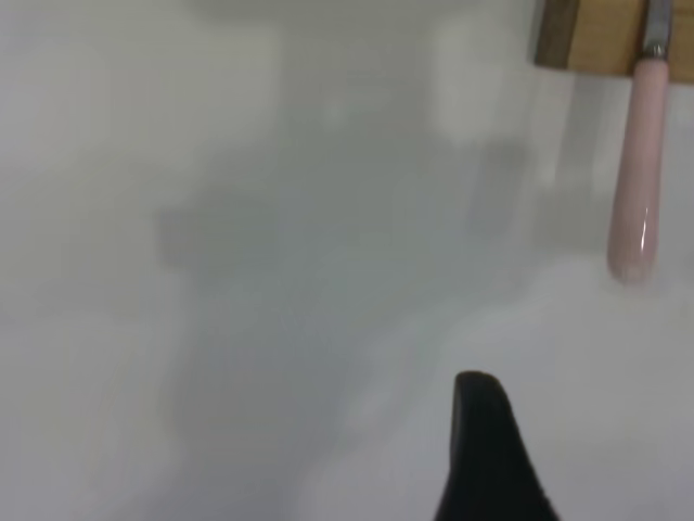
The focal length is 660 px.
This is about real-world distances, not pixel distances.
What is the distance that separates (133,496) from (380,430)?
4.32 inches

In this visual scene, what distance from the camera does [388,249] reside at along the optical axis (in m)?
0.26

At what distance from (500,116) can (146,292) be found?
0.503 feet

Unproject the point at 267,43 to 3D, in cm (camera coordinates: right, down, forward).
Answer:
(-3.2, -8.2, 24.2)

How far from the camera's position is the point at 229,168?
0.831ft

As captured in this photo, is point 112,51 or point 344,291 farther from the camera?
point 344,291

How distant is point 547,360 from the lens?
0.916 feet

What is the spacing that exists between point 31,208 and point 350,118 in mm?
126

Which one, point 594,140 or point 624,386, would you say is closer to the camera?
point 594,140

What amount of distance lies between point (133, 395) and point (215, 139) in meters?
0.11

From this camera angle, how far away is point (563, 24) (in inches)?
8.74

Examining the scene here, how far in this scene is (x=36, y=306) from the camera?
264 mm

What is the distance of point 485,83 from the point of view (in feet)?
0.82

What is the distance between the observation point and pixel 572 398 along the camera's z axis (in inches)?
11.19

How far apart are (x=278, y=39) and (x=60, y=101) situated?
8.3 centimetres

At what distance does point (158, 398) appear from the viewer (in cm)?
27.7

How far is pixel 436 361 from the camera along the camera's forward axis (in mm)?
277

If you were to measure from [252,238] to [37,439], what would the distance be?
125 mm

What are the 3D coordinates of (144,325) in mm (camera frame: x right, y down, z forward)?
(-84, 23, 268)

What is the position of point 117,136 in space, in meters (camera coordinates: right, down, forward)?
(-0.088, -0.049, 0.249)
